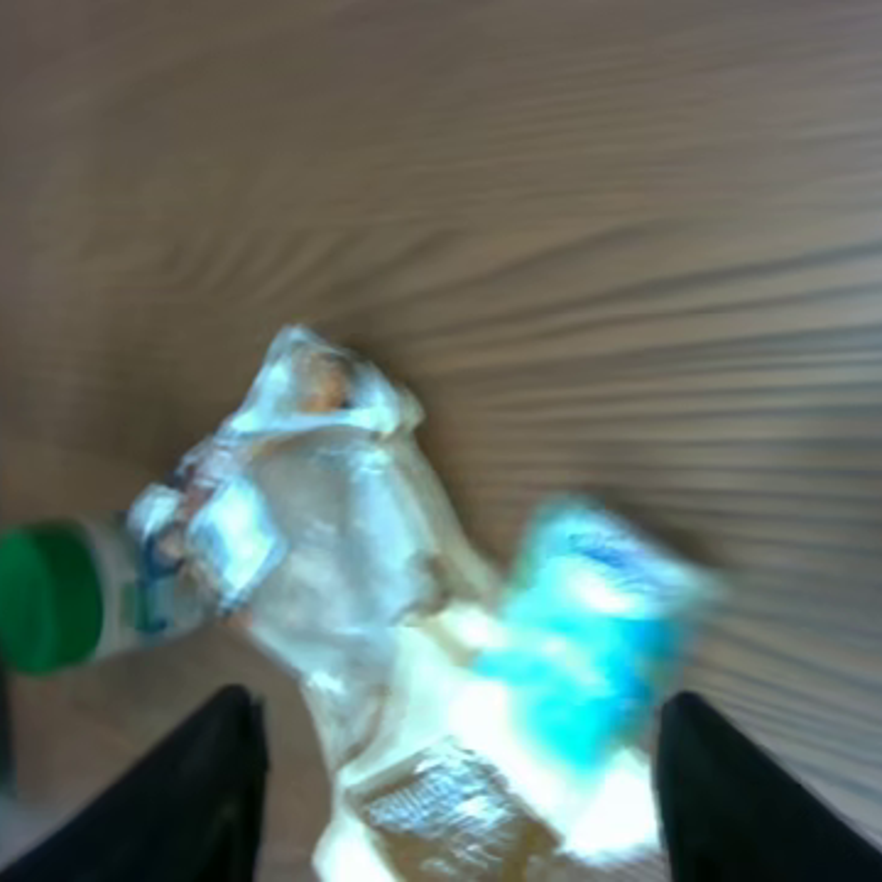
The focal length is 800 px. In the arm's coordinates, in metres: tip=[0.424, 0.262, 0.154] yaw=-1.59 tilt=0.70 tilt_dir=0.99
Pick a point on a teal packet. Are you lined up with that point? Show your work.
Teal packet: at (603, 603)
Going straight down, the gripper lands at: (811, 524)
Gap right in the image ≈ -0.047 m
Gap up in the image ≈ -0.022 m
Image right, in the arm's axes = (cos(yaw), sin(yaw)) = (cos(-1.59), sin(-1.59)) = (-0.019, -1.000)
Image up, in the arm's axes = (-sin(yaw), cos(yaw)) = (1.000, -0.019)
Move = gap right · image right + gap up · image up = -0.047 · (-0.019, -1.000) + (-0.022) · (1.000, -0.019) = (-0.021, 0.047) m
Goal = tip + move = (0.424, 0.262) + (-0.021, 0.047) = (0.403, 0.309) m
Length of the move = √((-0.021)² + 0.047²) = 0.051 m
Lined up (within 0.02 m)? 0.051 ≥ 0.02, so no
